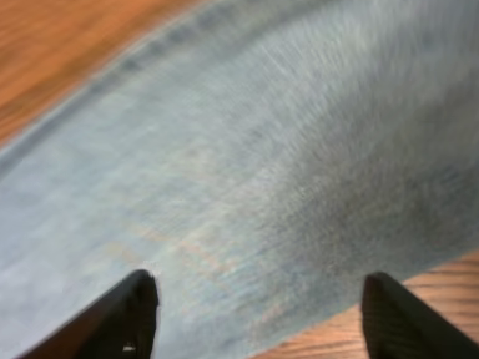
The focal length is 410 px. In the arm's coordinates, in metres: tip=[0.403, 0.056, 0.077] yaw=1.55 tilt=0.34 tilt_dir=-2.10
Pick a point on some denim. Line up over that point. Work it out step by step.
Denim: at (338, 127)
Going straight down, the gripper lands at: (322, 167)
Gap right in the picture ~ 0.007 m
Gap up in the picture ~ 0.019 m
Picture right, in the arm's axes = (cos(yaw), sin(yaw)) = (cos(1.55), sin(1.55)) = (0.021, 1.000)
Picture up, in the arm's axes = (-sin(yaw), cos(yaw)) = (-1.000, 0.021)
Move = gap right * picture right + gap up * picture up = 0.007 * (0.021, 1.000) + 0.019 * (-1.000, 0.021) = (-0.019, 0.007) m
New position = tip + move = (0.403, 0.056) + (-0.019, 0.007) = (0.384, 0.063) m
Distance to move = sqrt((-0.019)**2 + 0.007**2) = 0.02025 m
Lined up before the move (within 0.02 m)? 0.02025 >= 0.02, so no
